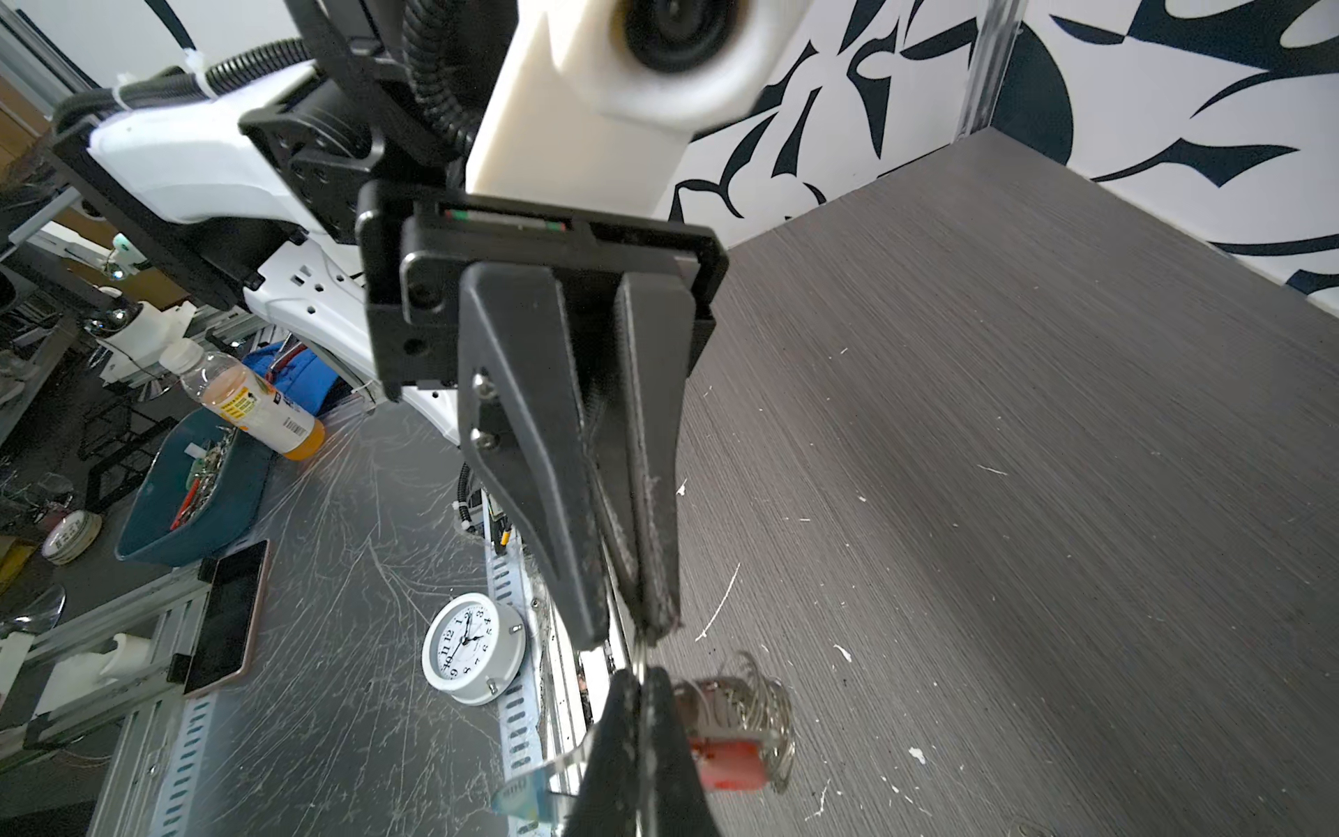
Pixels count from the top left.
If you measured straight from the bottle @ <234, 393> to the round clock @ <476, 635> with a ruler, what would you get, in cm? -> around 46.2 cm
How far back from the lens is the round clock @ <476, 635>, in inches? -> around 17.1 in
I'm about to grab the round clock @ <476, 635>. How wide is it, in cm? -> around 9.4 cm
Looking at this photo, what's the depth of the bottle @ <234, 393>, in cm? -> around 60.3 cm
